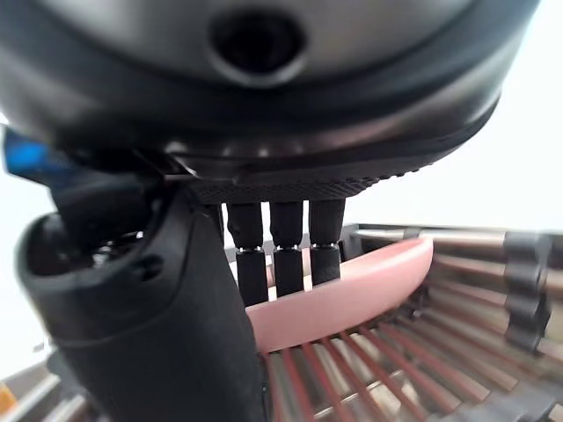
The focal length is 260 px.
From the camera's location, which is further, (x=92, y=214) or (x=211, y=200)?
(x=211, y=200)

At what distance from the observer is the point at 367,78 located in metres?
0.048

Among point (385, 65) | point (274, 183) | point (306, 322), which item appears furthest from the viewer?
point (306, 322)

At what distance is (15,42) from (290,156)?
0.049 metres

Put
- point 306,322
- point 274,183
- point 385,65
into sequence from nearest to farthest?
point 385,65
point 274,183
point 306,322

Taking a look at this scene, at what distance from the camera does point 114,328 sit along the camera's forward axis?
4.8 cm

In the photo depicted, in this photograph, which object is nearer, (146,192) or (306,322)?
(146,192)

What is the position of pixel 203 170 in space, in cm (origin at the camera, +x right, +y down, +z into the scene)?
(-1.8, -1.2, 6.2)

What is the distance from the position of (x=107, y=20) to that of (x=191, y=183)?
34 mm

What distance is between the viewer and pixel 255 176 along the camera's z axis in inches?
2.65

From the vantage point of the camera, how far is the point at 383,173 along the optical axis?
7.1 cm

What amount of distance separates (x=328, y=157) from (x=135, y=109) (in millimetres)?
41

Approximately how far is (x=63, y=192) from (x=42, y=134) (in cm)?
1.1

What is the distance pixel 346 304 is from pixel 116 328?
0.088 metres

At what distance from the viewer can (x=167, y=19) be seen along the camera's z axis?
38 mm

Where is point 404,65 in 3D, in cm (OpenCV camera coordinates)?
(2.1, -2.7, 4.6)

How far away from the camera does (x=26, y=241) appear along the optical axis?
0.050 metres

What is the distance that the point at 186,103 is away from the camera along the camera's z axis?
0.048m

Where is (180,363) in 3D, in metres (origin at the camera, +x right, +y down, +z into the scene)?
(-0.021, 0.030, 0.056)

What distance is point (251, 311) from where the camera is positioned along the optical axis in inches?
4.19

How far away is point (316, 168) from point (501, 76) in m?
0.041

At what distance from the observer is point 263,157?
0.061m

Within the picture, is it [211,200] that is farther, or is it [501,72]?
[211,200]
